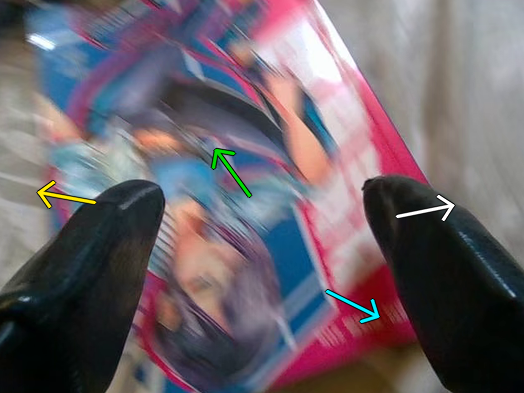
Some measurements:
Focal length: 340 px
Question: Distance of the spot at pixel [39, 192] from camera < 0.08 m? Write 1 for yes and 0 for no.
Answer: 0

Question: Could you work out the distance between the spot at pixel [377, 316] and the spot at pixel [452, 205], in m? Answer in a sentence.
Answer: A straight line from the spot at pixel [377, 316] to the spot at pixel [452, 205] would be 0.052 m long.

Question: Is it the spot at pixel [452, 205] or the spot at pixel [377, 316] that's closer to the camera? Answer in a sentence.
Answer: Comparing the spot at pixel [452, 205] with the spot at pixel [377, 316], the nearer to the camera is the spot at pixel [452, 205].

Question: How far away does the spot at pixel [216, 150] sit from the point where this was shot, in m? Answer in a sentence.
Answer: The picture puts the spot at pixel [216, 150] at a depth of 0.145 m.

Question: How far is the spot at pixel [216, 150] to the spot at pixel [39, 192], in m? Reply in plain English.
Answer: Straight-line distance, the spot at pixel [216, 150] to the spot at pixel [39, 192]: 0.088 m.

